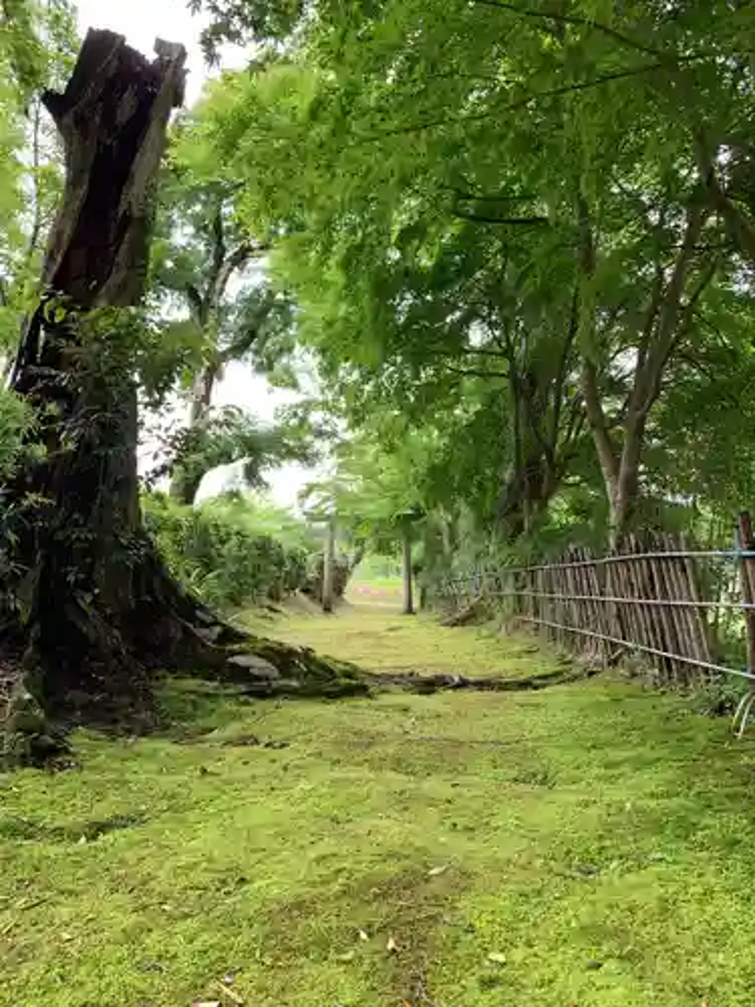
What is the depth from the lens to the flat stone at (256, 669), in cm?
493.0
